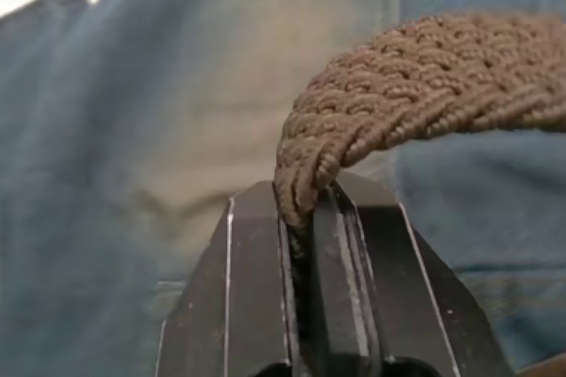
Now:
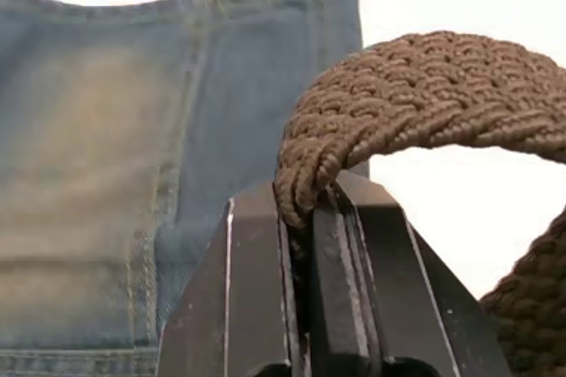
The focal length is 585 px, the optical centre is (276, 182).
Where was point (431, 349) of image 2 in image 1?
on the gripper
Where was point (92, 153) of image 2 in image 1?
[293, 83]
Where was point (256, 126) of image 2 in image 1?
hidden
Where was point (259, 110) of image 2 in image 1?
hidden
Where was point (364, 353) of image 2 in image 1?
on the gripper
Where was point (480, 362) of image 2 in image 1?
on the gripper
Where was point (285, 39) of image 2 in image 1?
out of view
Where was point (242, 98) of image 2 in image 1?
[454, 15]
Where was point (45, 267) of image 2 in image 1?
hidden
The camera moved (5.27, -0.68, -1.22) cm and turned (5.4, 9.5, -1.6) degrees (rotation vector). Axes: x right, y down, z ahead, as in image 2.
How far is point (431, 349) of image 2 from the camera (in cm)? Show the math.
Same point in image 1: it moves with the camera, so can't triangulate
Estimated depth ≈ 6.1 cm
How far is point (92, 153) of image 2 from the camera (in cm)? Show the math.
Same point in image 1: (293, 83)
Lens distortion: small
Corrected for the turn = (293, 83) rotated by (-5.4, -9.5, 1.6) degrees = (198, 138)
Parallax in x = 198 − 92 = 106 px
Pixels from centre = 198 − 276 = -78 px
Depth = (focal length × move right − pixels from centre × move ahead) ÷ parallax = (585 × 5.27 − (-78) × (-1.22)) ÷ 106 = (3082.95 − 95.16) ÷ 106 = 2987.79 ÷ 106 = 28.2 cm
